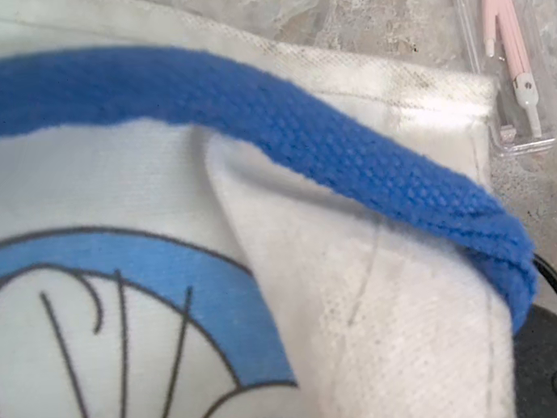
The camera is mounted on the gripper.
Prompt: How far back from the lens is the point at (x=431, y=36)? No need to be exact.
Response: Roughly 33 centimetres from the viewpoint.

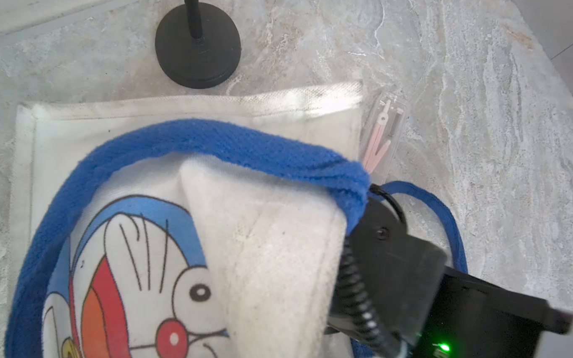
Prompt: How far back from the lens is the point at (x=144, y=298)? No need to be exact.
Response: Roughly 12 centimetres from the viewpoint.

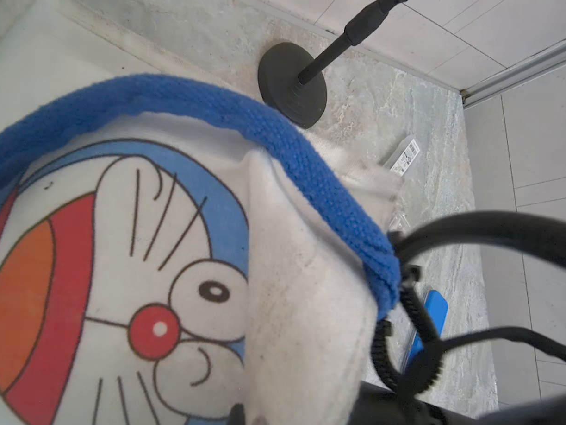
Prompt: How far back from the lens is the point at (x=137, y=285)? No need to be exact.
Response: Roughly 12 centimetres from the viewpoint.

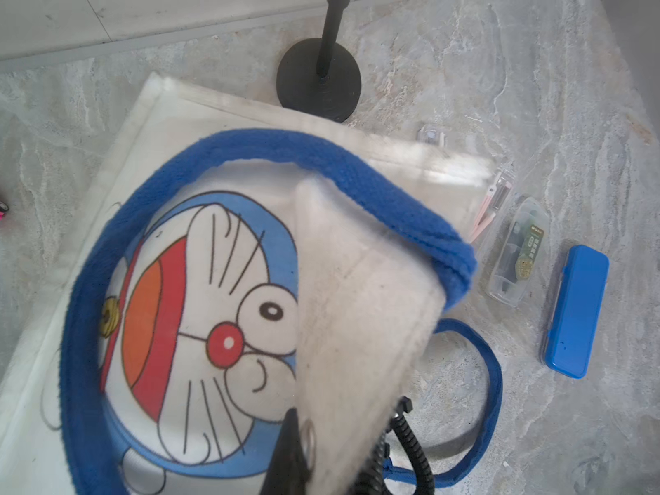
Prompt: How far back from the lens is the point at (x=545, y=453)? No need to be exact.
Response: Roughly 36 centimetres from the viewpoint.

